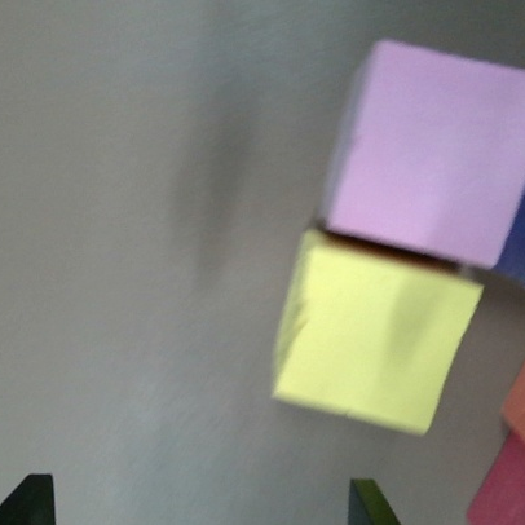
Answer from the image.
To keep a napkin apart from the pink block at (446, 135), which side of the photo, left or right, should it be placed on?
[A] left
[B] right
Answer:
[A]
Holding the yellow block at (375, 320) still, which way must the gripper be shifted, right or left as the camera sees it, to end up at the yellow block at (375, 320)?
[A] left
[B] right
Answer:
[B]
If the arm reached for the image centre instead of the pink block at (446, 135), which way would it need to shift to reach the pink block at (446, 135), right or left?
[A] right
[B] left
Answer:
[A]
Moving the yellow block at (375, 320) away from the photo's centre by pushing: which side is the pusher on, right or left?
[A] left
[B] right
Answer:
[A]
